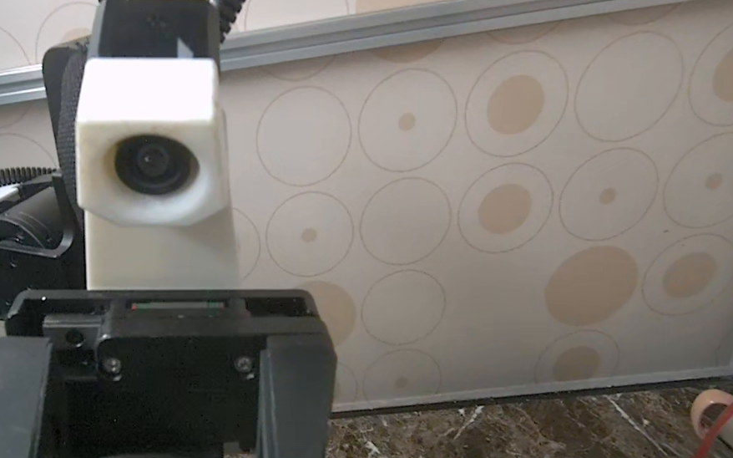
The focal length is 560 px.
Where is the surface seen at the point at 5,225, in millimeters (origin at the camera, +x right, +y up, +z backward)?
(-178, 3, -243)

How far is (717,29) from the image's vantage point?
700mm

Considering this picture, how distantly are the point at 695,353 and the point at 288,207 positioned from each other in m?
0.563

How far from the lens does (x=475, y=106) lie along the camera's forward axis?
2.195 ft

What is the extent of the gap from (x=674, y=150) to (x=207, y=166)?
0.714 metres

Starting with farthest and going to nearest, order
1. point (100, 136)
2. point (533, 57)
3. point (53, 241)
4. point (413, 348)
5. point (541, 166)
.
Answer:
point (413, 348) > point (541, 166) > point (533, 57) > point (53, 241) > point (100, 136)

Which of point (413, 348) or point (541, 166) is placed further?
point (413, 348)

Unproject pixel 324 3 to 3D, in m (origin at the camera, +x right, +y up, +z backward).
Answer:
(-0.049, 0.207, -0.587)

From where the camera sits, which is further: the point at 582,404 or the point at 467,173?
the point at 582,404

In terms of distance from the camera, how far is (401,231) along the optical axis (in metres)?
0.708

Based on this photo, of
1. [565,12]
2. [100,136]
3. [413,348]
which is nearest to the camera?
[100,136]

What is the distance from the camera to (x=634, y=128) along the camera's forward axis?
0.724 meters

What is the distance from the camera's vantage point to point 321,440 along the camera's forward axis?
0.472ft

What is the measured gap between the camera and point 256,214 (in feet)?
2.145

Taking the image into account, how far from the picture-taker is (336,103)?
629 mm

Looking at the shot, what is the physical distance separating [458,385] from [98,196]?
74.6 cm

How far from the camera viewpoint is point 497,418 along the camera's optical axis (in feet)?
2.372

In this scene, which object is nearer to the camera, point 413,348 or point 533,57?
point 533,57

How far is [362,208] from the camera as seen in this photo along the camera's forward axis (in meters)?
0.684

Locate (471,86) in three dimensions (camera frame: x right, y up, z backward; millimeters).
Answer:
(96, 136, -659)

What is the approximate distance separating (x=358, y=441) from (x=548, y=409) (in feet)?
0.736

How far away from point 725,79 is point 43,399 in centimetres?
75.5

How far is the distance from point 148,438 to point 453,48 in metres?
0.545
